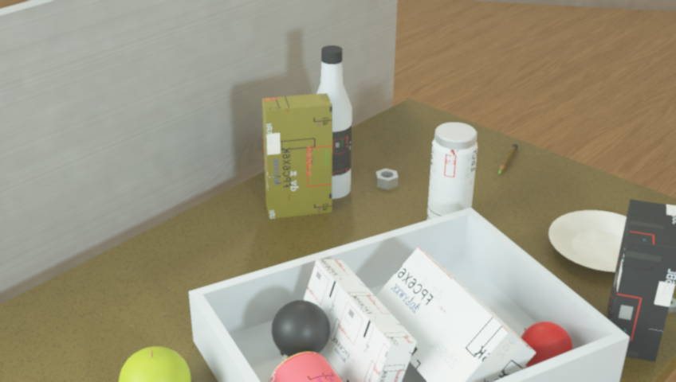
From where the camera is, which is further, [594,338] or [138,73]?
[138,73]

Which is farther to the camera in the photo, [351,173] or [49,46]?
[351,173]

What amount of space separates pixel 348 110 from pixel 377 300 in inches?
15.21

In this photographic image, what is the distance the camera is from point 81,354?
1076mm

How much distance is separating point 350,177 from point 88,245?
1.306 feet

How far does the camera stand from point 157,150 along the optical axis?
4.359 ft

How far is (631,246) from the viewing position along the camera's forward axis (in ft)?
3.298

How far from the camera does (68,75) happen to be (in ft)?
3.828

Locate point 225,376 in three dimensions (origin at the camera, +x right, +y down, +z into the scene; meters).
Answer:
(-0.125, 0.206, 1.006)

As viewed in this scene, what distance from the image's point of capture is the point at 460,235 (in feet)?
4.006

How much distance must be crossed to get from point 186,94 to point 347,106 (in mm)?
237

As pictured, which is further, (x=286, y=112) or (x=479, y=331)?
(x=286, y=112)

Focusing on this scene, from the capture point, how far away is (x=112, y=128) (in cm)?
125.2

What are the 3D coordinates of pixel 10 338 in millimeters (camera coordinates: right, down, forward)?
(-396, 179, 1100)

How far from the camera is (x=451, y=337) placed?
3.215 feet

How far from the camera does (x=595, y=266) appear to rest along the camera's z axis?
1215 mm

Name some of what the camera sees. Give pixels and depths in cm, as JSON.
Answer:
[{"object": "box", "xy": [298, 154], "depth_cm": 128.5}, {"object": "nut", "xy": [387, 179], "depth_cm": 139.9}]

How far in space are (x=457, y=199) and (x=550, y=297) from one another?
0.227 metres
